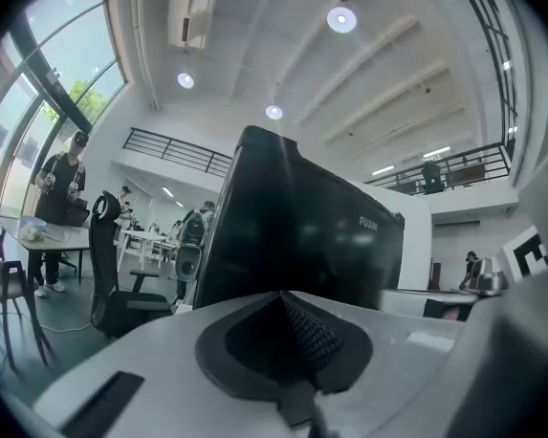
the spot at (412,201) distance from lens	1.59 m
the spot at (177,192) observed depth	4.35 m
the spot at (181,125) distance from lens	3.70 m
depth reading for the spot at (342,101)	3.59 m
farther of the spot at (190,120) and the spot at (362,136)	the spot at (362,136)
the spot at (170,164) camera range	3.64 m
